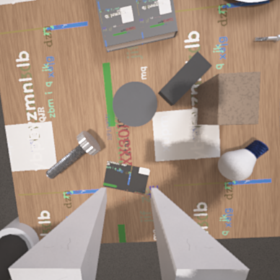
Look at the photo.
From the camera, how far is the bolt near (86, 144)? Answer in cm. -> 26.0
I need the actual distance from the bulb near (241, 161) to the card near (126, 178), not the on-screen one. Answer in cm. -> 20.0
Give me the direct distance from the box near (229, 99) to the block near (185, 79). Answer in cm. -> 8.2
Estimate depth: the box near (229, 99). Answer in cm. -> 22.8
